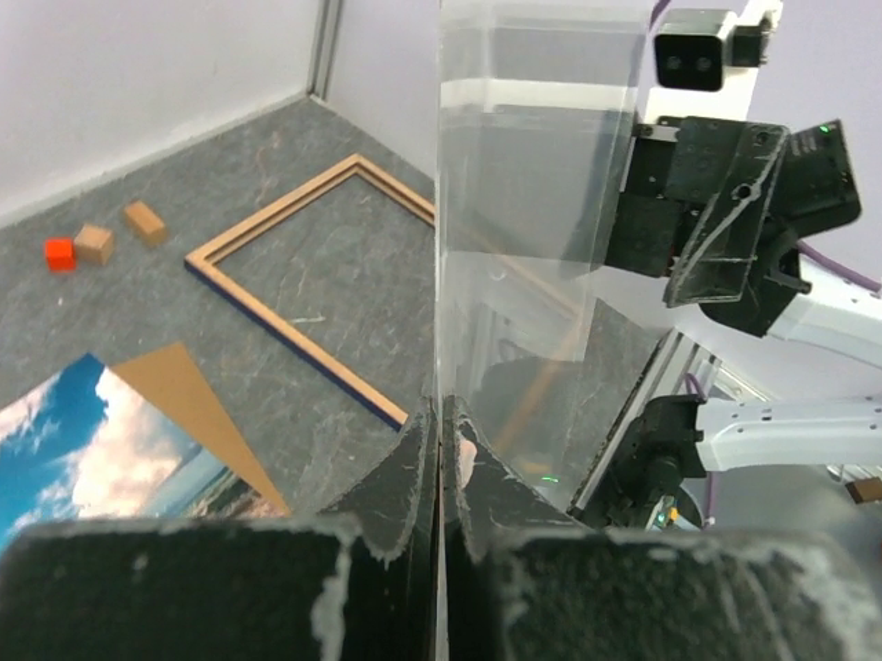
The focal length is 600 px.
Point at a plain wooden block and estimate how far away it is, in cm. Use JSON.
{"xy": [145, 223], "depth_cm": 71.2}
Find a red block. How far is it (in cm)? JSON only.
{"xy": [59, 247], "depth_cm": 65.2}
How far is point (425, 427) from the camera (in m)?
0.12
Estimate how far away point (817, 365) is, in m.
0.84
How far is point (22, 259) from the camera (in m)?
0.66
